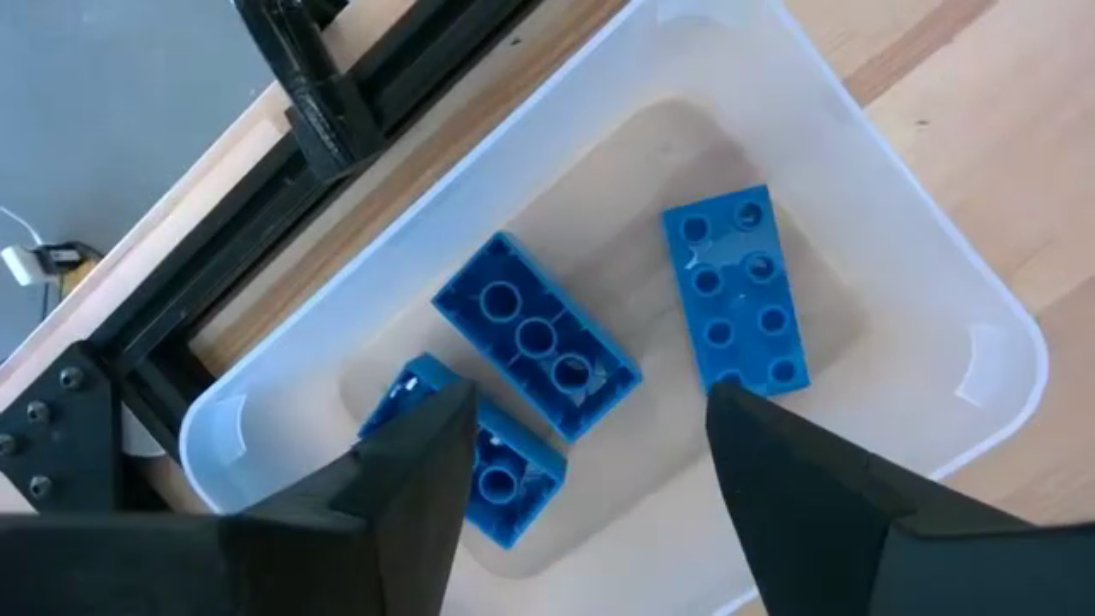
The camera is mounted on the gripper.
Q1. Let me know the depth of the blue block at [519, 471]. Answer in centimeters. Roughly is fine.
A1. That's 19 cm.

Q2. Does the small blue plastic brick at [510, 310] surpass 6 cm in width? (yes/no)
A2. No.

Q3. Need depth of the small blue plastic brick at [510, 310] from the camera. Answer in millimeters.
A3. About 173 mm from the camera.

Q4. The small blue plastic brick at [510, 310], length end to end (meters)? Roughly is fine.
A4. That's around 0.06 m.

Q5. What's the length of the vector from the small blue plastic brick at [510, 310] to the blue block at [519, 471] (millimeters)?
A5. Looks like 55 mm.

